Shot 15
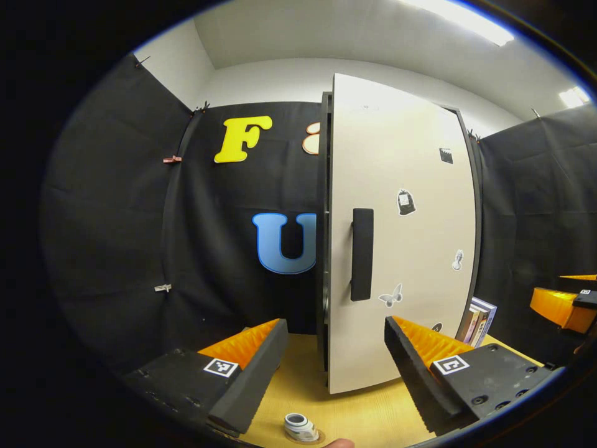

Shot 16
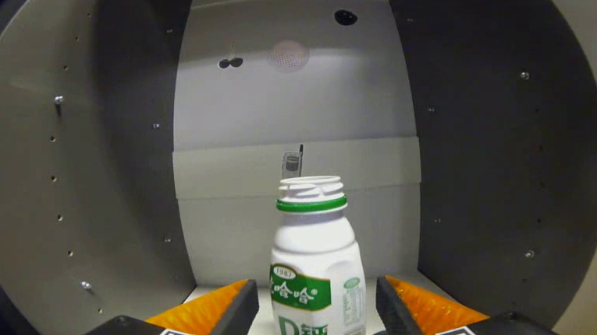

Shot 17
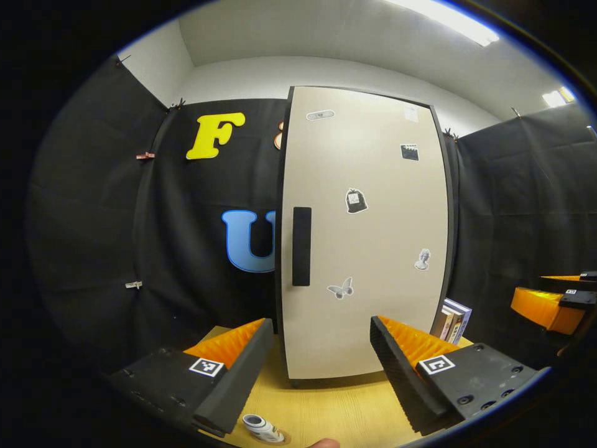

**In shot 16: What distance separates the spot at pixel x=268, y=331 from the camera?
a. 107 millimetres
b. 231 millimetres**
b

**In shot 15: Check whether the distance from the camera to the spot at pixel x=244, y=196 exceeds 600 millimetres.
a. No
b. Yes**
b

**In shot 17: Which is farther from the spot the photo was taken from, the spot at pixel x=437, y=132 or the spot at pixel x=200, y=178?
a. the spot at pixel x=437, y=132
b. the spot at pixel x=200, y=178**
b

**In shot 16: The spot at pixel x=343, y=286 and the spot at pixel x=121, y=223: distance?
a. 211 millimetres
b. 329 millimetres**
a

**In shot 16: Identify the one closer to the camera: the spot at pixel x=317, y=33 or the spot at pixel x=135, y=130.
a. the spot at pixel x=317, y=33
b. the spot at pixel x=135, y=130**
b

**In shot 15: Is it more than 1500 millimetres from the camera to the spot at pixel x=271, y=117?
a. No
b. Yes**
a

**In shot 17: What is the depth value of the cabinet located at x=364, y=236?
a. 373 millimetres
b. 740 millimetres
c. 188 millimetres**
a

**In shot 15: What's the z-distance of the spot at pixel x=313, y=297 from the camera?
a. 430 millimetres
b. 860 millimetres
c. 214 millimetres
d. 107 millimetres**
b

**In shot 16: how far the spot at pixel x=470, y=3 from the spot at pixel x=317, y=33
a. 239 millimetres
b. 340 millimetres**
a

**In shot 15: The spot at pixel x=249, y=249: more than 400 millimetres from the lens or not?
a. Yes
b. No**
a

